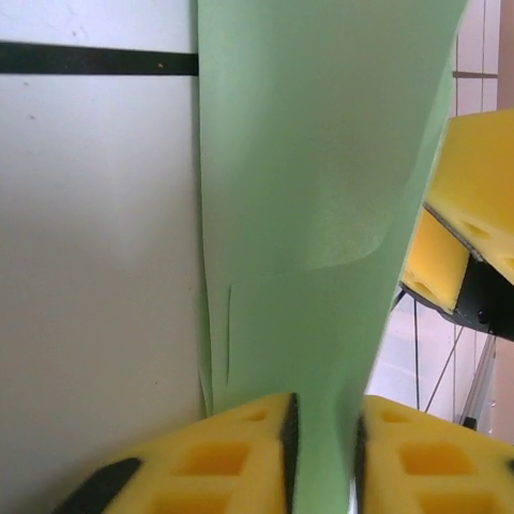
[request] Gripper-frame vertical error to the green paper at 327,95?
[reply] Shift 65 mm up.
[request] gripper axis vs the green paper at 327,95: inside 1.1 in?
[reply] no
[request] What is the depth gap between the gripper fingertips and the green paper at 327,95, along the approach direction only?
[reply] 16 mm more.
